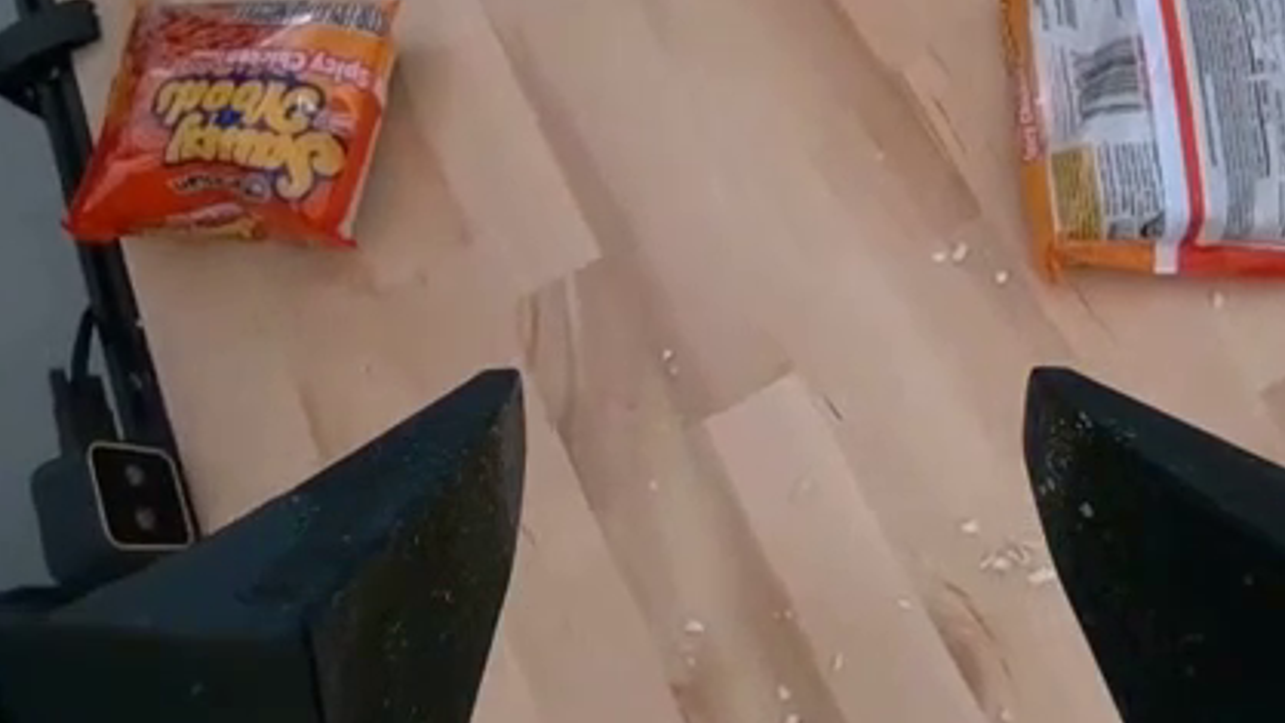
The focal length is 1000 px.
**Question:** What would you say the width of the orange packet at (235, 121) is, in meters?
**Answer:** 0.121 m

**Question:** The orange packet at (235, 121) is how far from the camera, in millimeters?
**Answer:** 409 mm

